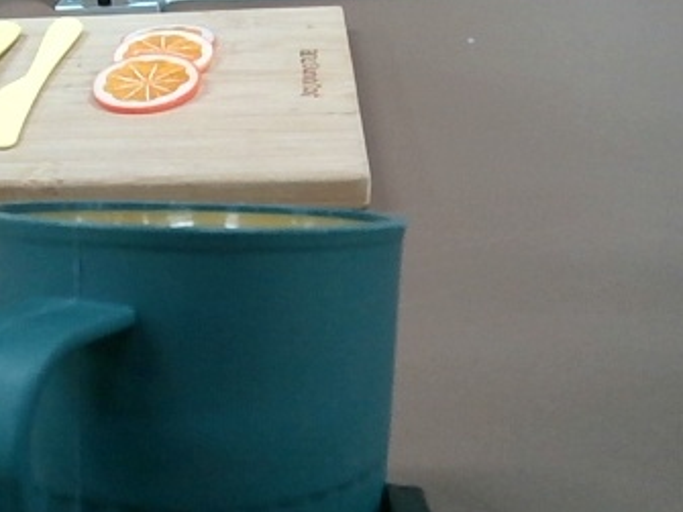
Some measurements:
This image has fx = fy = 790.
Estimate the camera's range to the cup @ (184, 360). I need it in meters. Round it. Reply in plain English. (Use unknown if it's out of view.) Maybe 0.11 m.
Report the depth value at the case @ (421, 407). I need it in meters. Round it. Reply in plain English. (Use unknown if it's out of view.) unknown
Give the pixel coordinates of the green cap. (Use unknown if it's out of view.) unknown
